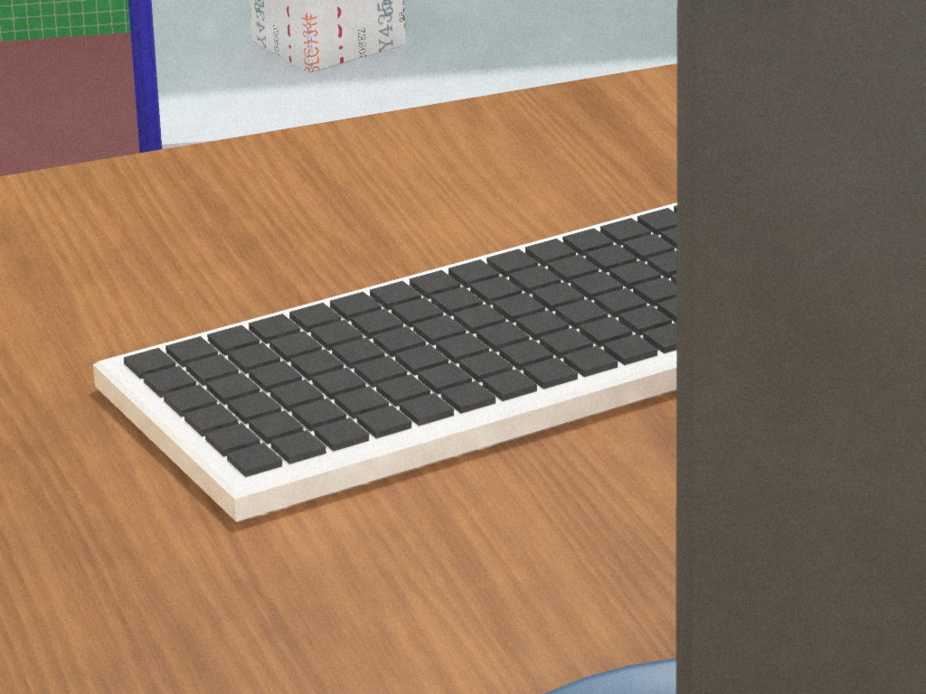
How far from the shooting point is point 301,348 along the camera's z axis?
144.4 centimetres

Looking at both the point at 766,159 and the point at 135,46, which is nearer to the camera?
the point at 766,159

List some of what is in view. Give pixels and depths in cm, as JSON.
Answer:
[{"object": "keyboard", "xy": [411, 367], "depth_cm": 142.6}]

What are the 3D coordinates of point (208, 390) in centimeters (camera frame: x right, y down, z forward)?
(-10.2, 1.8, 141.9)

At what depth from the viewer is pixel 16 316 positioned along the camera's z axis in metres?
1.51

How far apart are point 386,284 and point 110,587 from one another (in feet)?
0.79

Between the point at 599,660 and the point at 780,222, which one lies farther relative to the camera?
the point at 599,660

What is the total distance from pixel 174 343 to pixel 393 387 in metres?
0.10

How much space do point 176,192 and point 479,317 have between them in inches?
8.55

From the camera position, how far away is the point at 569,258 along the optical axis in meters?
1.51

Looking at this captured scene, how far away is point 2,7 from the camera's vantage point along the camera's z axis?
11.906ft

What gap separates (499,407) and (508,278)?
11.4 centimetres

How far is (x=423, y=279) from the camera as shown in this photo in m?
1.50

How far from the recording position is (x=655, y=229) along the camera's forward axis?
1536mm

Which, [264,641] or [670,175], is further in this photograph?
[670,175]

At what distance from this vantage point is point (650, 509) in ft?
4.44

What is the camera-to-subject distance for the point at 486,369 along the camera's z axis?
56.04 inches

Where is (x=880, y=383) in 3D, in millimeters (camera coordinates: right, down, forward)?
(95, 8, 808)
